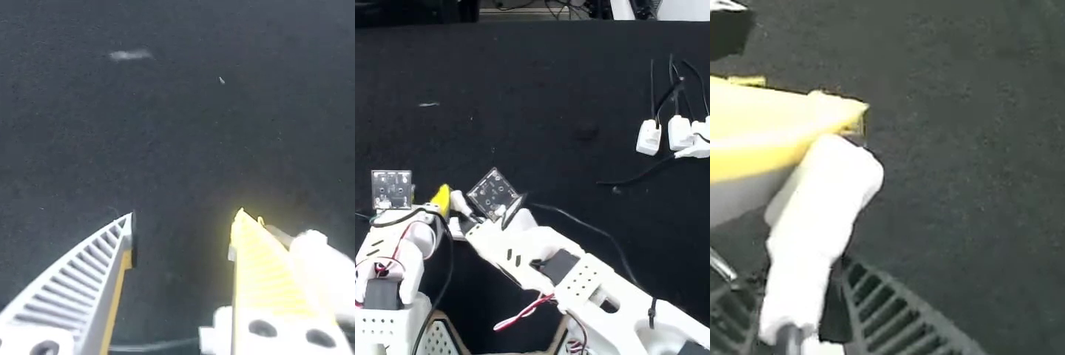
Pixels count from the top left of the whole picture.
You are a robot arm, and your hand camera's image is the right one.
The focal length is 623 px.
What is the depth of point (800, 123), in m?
0.12
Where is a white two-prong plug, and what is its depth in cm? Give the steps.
Location: (821, 205)
Endpoints: (761, 337), (849, 141)
Apparent size = sqrt((849 - 761)**2 + (337 - 141)**2) = 215 px
True size ~ 3.7 cm
Distance = focal length * true size / apparent size = 623 * 3.7 / 215 = 10.7 cm
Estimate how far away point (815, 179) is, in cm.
10.8
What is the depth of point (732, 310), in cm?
10.5
